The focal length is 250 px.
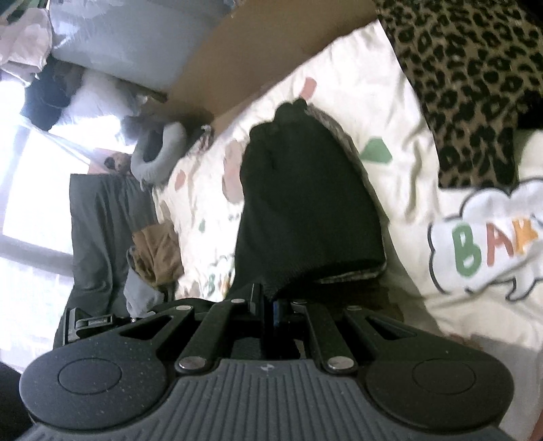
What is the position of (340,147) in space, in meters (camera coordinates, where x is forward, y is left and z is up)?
(0.324, -0.098, 0.115)

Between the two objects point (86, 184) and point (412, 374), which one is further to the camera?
point (86, 184)

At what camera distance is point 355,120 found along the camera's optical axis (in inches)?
13.24

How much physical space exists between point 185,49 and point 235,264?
633 millimetres

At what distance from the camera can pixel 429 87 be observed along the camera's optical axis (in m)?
0.197

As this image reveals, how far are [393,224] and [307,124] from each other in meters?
0.207

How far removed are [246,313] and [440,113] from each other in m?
0.265

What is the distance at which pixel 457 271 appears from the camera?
0.624 feet

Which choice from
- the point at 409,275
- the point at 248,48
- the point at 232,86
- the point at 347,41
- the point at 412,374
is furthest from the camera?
the point at 232,86

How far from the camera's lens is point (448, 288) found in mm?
194

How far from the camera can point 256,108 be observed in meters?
0.590

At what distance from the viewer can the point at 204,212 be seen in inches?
28.35

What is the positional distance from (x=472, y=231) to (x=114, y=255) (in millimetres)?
1108

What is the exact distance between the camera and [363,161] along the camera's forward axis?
12.35 inches

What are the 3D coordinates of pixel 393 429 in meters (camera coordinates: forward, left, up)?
(0.033, -0.024, -0.038)

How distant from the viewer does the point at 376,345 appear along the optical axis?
63mm

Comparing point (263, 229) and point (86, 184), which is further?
point (86, 184)

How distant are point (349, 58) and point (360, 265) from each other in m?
0.352

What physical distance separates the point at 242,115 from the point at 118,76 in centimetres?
56.6

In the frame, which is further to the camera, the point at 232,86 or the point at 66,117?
the point at 66,117

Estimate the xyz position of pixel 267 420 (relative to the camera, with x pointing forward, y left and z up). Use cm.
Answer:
(3.9, 0.0, -3.7)

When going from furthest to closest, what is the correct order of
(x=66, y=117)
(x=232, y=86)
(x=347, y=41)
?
(x=66, y=117)
(x=232, y=86)
(x=347, y=41)

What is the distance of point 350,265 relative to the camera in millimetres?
251
